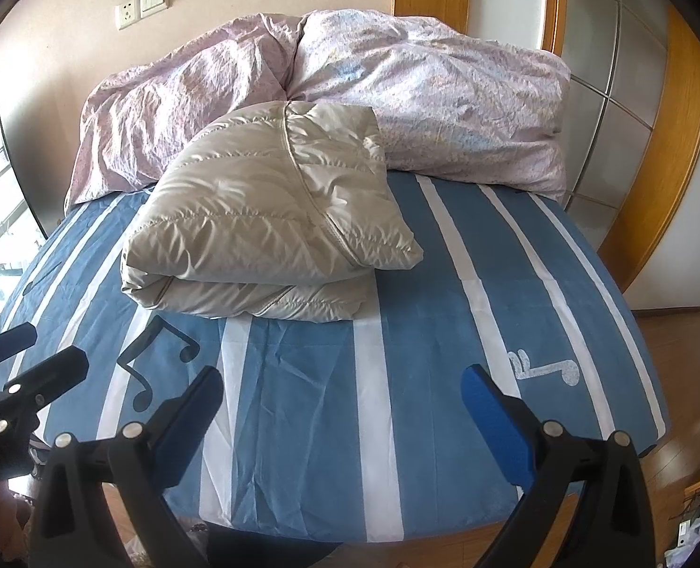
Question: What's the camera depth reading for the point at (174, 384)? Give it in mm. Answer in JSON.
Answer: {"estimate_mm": 227}

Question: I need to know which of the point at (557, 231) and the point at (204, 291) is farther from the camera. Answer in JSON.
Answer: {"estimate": "point at (557, 231)"}

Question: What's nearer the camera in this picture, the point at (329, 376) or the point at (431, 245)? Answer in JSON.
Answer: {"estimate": "point at (329, 376)"}

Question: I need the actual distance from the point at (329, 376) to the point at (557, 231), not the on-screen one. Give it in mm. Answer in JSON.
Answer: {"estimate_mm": 477}

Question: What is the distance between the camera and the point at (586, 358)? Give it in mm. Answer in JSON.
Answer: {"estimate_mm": 253}

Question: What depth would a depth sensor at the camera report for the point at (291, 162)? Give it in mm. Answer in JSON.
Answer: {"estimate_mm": 266}

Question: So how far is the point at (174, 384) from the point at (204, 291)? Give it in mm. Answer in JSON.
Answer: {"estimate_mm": 97}

